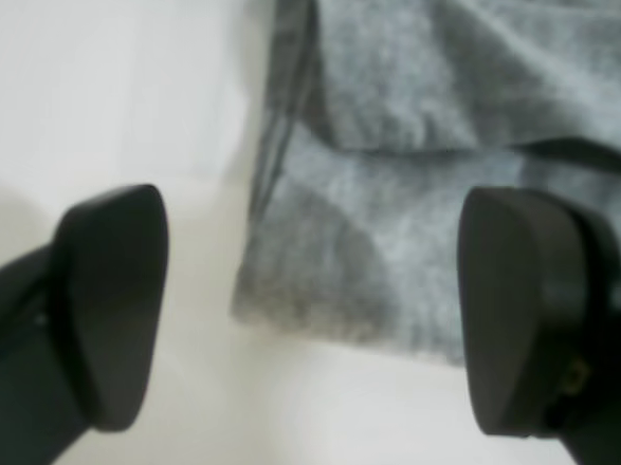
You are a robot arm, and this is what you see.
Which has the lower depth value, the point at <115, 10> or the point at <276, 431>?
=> The point at <276, 431>
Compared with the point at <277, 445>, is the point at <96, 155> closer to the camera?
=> Nope
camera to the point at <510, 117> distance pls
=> 15.4 cm
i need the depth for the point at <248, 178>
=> 16.6 cm
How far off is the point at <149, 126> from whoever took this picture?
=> 17.7 cm
